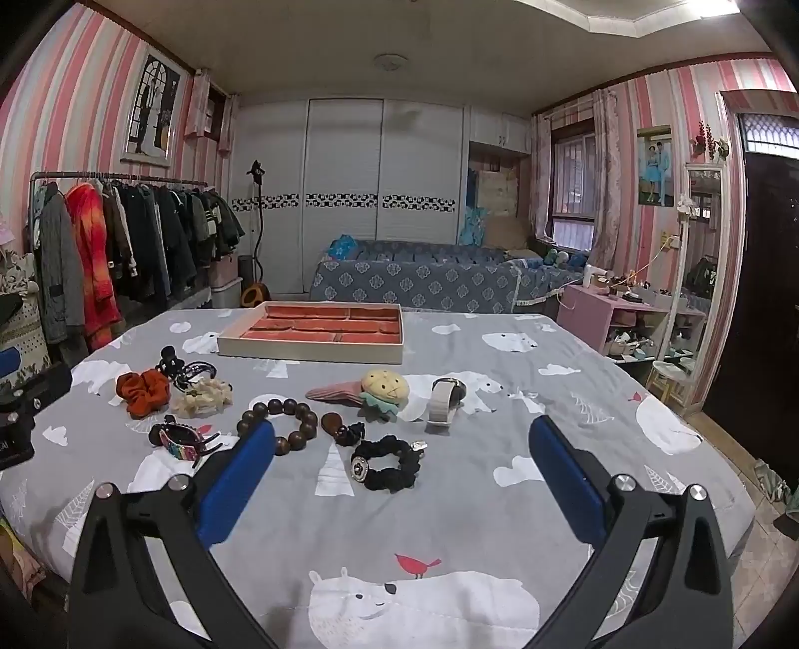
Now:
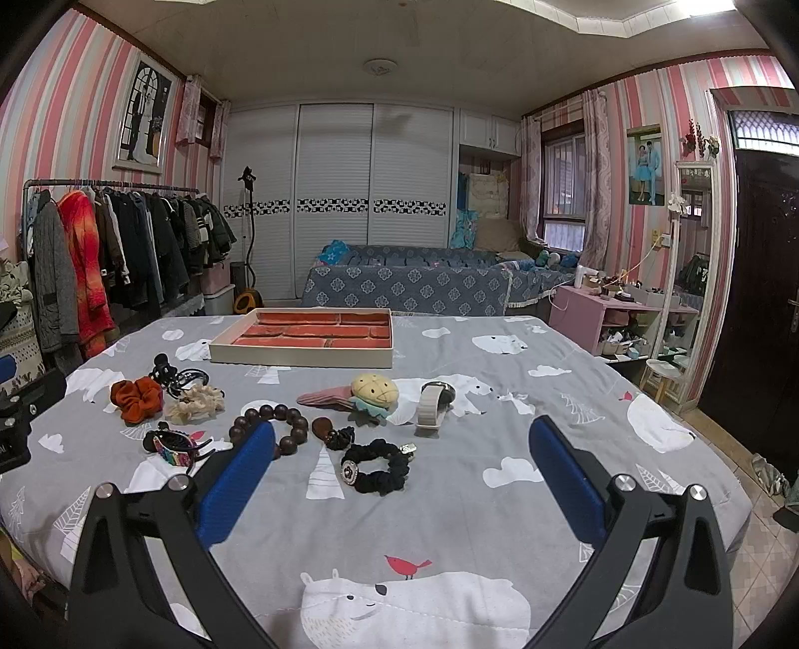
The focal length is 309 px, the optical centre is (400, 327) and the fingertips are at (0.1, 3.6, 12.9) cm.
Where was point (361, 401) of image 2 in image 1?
[372, 397]
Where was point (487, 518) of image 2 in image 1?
[496, 517]
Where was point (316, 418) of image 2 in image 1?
[326, 413]
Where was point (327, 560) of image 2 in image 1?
[335, 558]
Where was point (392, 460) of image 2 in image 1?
[403, 457]
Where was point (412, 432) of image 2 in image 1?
[423, 428]
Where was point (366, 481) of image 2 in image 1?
[376, 478]
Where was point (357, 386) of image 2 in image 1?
[368, 381]
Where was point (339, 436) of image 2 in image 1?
[349, 431]
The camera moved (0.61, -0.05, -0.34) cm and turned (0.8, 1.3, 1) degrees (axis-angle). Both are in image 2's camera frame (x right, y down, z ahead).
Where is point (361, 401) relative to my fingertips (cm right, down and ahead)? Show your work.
Same point in image 1: (372, 397)
Lens distortion: small
With the camera's turn undone = (372, 397) rotated by (-0.8, -1.3, -1) degrees = (366, 402)
Shift in x = 366 - 361 = 5 px, too small to triangulate
Estimated depth: about 35.8 cm
Right of the camera: about -4.6 cm
Down from the camera: about 8.8 cm
From the fingertips = (right, down, depth) - fingertips = (-4.6, 8.8, 35.8) - (0.1, 3.6, 12.9) = (-4.7, 5.2, 22.9) cm
Between the fingers? no
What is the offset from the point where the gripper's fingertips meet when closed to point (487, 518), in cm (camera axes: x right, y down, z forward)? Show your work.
Same point in image 1: (496, 517)
Lens distortion: too large to triangulate
Estimated depth: about 21.7 cm
Right of the camera: about 7.4 cm
Down from the camera: about 16.2 cm
From the fingertips = (right, down, depth) - fingertips = (7.4, 16.2, 21.7) - (0.1, 3.6, 12.9) = (7.3, 12.6, 8.8) cm
Between the fingers? no
